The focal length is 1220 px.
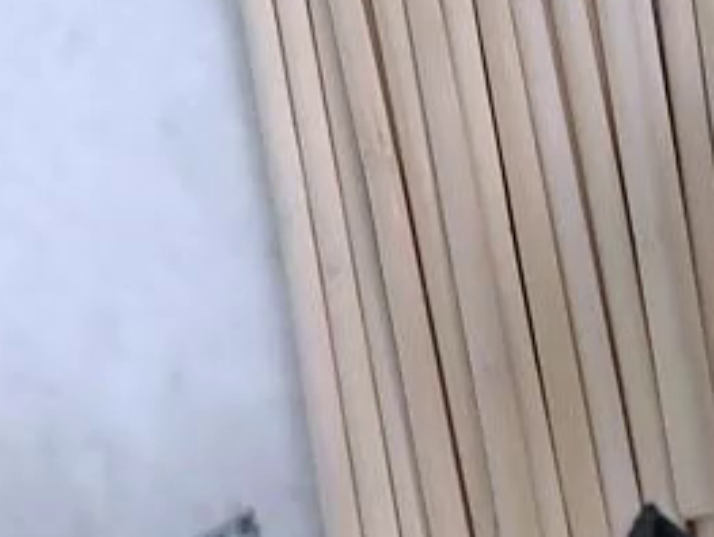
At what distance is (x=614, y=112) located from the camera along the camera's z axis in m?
0.199

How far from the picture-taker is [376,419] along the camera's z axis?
18.4 centimetres

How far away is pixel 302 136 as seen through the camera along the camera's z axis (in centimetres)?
20.1

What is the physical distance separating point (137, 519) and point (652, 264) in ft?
0.289

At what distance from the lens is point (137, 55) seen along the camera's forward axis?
211mm

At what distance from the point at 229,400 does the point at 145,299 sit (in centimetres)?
2.2

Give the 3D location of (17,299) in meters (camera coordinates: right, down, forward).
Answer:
(-0.055, 0.005, 0.196)

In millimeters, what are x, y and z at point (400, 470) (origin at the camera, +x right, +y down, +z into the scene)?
(6, 30, 181)

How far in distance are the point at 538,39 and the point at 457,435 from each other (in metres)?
0.068

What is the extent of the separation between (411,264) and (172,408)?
0.043m

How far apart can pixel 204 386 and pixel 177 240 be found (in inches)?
0.99

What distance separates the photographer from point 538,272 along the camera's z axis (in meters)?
0.190

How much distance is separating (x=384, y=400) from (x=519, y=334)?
23 millimetres

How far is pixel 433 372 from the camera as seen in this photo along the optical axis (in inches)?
7.30

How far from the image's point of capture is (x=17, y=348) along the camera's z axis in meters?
0.193

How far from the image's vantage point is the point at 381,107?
201mm

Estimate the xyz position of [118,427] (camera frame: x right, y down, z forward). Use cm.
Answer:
(-3.7, 2.5, 18.8)

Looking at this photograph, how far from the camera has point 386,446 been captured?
0.598 ft
